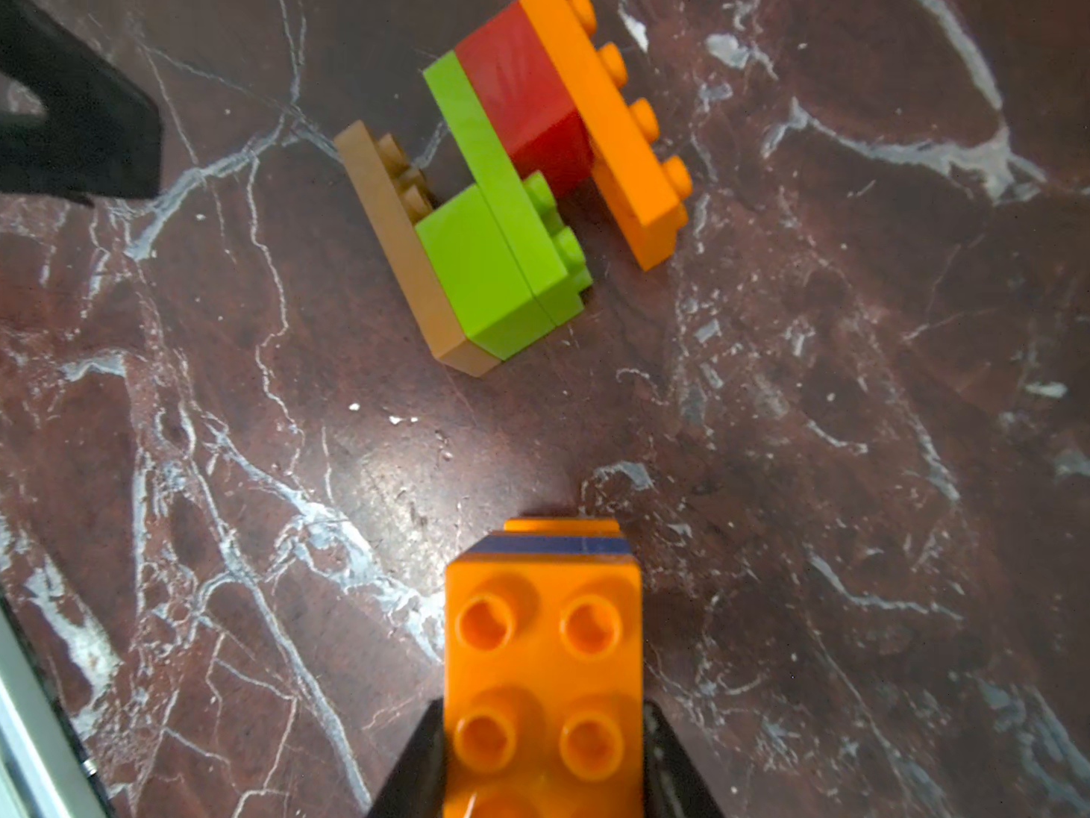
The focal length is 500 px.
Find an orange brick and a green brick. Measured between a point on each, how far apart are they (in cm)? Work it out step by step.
Orange brick: at (545, 589), depth ≈ 8.0 cm
Green brick: at (549, 257), depth ≈ 12.1 cm
Difference in the image plane ≈ 6.3 cm
Depth difference = 12.1 − 8.0 = 4.1 cm
Distance = √(difference in the image plane² + depth difference²) = √(6.3² + 4.1²) = 7.5 cm
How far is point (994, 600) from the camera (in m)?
0.13
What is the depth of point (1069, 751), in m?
0.12
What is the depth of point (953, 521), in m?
0.13
